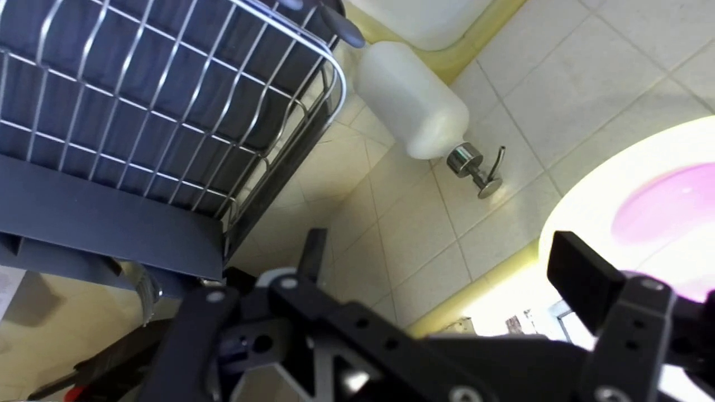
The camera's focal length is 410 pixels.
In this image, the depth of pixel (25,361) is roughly 86.3 centimetres.
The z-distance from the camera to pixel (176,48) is 38.7 centimetres.
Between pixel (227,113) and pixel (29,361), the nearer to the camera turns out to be pixel (227,113).
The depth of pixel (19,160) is 45.1 centimetres.
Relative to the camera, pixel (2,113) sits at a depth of 41.3 centimetres.
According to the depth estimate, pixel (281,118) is 46.1 centimetres from the camera.
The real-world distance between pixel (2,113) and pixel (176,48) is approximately 19.6 centimetres.
